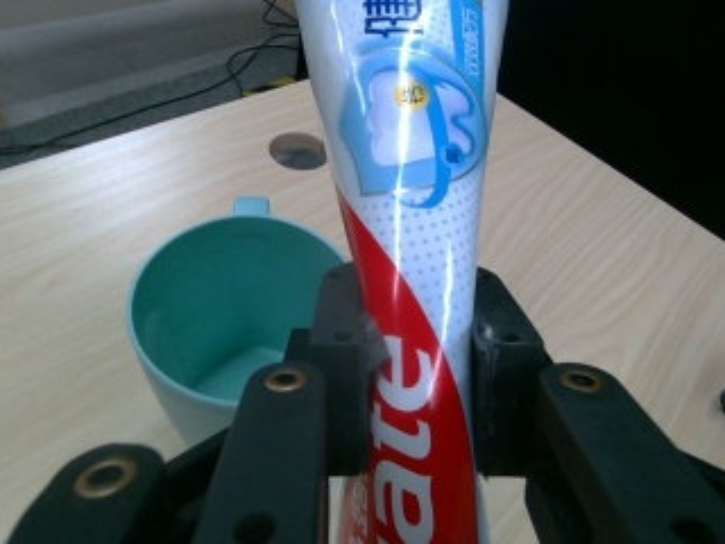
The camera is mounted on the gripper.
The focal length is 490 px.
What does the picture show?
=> A dark gripper holds a red, white and blue toothpaste tube upright over a light wooden table, with a teal cup behind it.
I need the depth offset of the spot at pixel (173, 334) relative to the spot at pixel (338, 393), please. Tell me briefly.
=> Around 13.8 centimeters deeper.
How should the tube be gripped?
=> Hold it gently but firmly by its sides, so it doesn't slip or get squeezed out.
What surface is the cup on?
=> It is on a light wood-grain table.
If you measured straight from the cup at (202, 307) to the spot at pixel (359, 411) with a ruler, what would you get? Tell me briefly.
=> Straight line: 16.7 centimeters.
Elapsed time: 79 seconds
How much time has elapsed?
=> 79 seconds have elapsed.
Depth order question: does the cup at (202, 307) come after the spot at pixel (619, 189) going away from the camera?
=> no
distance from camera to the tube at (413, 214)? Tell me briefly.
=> Close to 8.3 centimeters.
